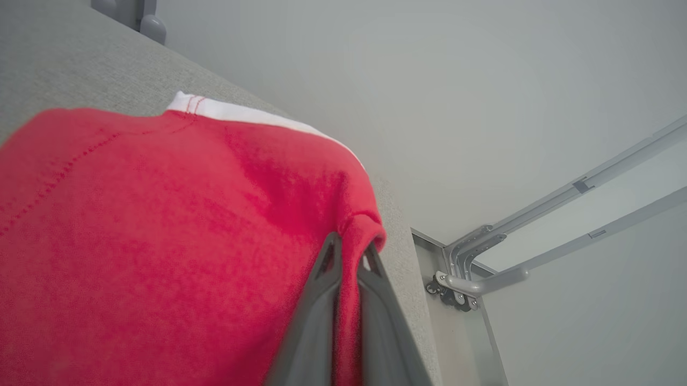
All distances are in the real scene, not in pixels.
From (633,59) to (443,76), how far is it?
31.7 cm

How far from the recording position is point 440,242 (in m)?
0.853

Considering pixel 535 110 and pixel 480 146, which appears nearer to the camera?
pixel 535 110

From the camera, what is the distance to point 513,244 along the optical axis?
799 millimetres

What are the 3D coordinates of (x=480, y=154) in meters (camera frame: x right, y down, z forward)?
(0.313, -0.133, 0.594)

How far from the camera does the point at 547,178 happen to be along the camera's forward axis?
62.2 cm

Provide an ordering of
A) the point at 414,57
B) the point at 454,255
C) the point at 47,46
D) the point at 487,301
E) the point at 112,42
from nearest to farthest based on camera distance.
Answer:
the point at 47,46, the point at 112,42, the point at 414,57, the point at 487,301, the point at 454,255

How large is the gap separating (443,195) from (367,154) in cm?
23.7

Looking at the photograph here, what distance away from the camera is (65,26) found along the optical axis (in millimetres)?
174

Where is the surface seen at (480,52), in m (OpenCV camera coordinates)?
(0.238, -0.275, 0.445)

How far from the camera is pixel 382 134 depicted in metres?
0.583

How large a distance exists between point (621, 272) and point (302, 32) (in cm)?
86.6

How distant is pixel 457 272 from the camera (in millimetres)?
857

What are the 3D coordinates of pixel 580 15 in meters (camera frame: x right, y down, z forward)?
(0.372, -0.307, 0.386)

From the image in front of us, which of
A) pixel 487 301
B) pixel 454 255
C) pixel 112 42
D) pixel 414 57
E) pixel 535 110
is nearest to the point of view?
pixel 112 42

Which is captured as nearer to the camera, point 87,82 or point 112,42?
point 87,82

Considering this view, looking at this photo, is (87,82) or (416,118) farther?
(416,118)

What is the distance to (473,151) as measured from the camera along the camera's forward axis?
0.590 metres

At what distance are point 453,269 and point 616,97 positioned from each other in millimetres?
584

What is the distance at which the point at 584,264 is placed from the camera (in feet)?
2.142

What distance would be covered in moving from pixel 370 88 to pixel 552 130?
38.3cm

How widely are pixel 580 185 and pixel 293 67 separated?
707 millimetres

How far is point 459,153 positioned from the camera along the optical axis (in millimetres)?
598
